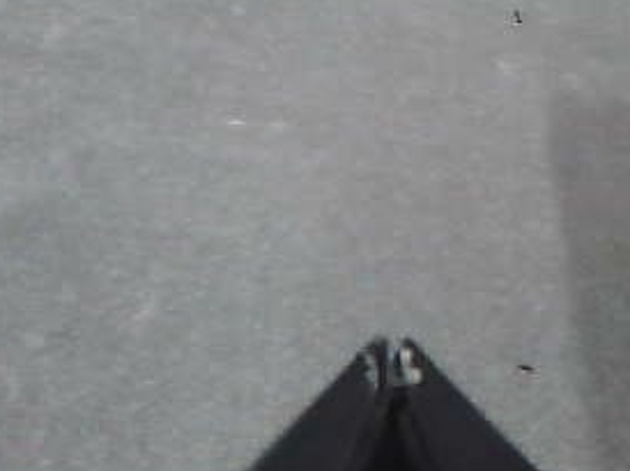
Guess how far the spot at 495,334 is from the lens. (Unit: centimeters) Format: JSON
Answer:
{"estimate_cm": 31.4}
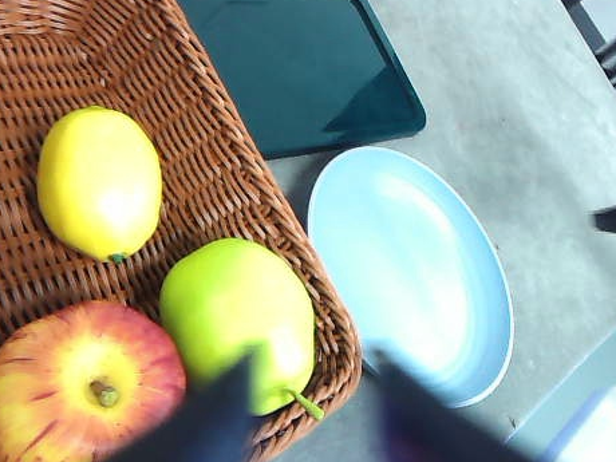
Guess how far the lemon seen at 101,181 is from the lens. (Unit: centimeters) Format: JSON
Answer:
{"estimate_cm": 27.8}
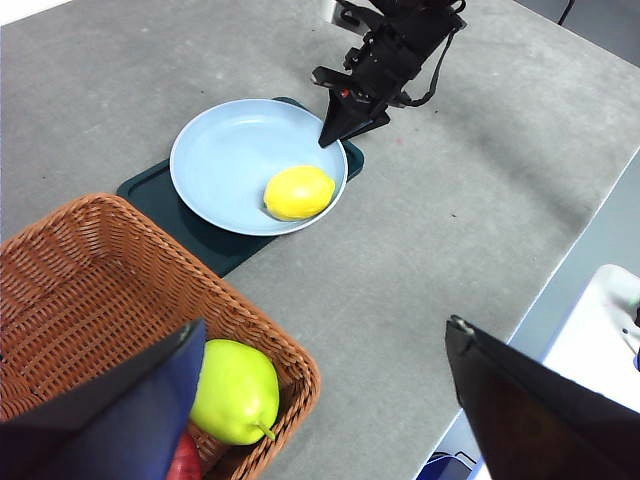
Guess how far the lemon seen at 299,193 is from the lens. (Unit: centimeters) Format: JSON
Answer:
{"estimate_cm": 48.6}
